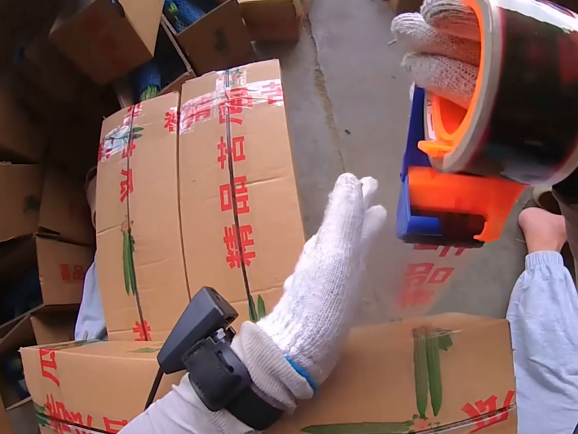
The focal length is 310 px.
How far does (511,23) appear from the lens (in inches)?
2.50

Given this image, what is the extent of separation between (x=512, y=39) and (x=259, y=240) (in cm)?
33.1

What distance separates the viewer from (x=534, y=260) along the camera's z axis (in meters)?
0.475

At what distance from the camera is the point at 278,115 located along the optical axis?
1.326 ft

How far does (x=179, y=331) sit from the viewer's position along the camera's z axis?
0.206 metres

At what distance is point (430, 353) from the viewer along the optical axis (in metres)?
0.204

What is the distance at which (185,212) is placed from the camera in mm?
390

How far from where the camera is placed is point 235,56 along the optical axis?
67.9cm

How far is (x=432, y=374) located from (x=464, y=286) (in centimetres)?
44.2

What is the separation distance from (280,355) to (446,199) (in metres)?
0.129

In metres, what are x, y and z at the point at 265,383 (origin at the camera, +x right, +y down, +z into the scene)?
(-0.017, 0.091, 0.157)

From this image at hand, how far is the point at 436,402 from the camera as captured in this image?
7.49 inches

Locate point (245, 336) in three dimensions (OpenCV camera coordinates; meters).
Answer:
(-0.028, 0.069, 0.175)

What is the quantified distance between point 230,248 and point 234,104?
194mm

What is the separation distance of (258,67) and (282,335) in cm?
38.0

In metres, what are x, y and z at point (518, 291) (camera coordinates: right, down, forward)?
(0.440, 0.144, 0.478)

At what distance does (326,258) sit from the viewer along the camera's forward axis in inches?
6.78
